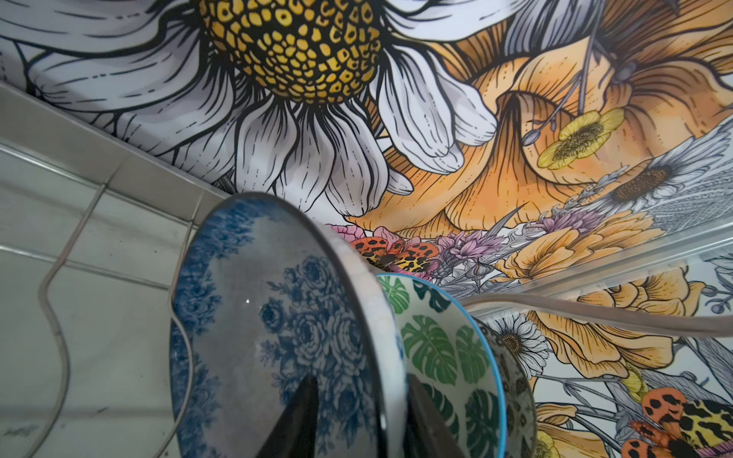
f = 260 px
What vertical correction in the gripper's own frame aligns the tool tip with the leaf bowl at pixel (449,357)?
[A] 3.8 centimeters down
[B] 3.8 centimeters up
A
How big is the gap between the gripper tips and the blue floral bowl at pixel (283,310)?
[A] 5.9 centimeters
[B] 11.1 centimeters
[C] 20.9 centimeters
A
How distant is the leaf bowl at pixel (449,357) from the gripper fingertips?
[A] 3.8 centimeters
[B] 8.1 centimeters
B
